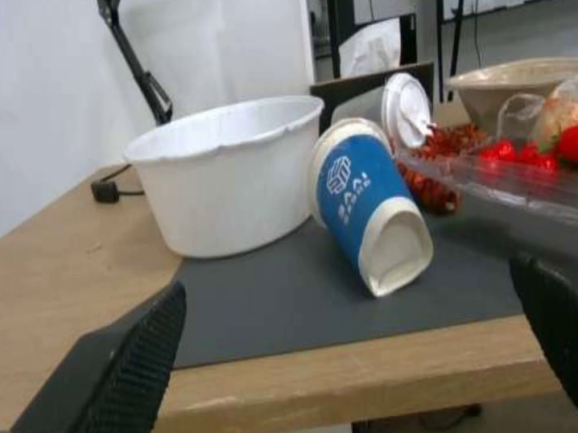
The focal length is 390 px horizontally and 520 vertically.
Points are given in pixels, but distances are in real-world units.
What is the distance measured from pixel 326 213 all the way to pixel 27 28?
30.76 inches

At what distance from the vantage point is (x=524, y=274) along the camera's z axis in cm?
10.6

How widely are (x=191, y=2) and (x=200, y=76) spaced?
105 millimetres

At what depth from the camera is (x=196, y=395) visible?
0.810 feet

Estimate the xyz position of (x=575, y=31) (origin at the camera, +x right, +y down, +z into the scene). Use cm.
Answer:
(197.4, -95.9, 262.2)

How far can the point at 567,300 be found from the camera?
0.284 ft

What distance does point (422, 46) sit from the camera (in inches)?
100.97

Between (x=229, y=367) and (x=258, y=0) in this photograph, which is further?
(x=258, y=0)

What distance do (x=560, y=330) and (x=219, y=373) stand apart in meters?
0.21

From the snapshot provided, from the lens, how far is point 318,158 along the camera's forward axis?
1.148ft

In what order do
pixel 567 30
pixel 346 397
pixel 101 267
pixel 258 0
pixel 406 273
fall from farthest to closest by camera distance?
pixel 567 30 → pixel 258 0 → pixel 101 267 → pixel 406 273 → pixel 346 397

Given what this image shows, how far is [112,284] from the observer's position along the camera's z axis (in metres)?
0.41

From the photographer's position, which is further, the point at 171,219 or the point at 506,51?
the point at 506,51

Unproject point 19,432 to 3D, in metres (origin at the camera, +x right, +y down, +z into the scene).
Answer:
(-0.047, 0.028, 0.068)

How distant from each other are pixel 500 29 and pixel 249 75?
2.54 m

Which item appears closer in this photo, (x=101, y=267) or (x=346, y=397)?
(x=346, y=397)

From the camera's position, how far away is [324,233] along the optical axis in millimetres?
399

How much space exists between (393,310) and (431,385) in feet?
0.20

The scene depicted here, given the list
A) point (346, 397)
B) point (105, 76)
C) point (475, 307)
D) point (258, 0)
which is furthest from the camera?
point (105, 76)

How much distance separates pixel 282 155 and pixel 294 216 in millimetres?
55

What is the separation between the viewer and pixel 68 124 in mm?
866

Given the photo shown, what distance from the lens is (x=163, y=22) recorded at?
31.53 inches

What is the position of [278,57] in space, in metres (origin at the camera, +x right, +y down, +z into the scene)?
(-0.019, -0.226, 0.765)
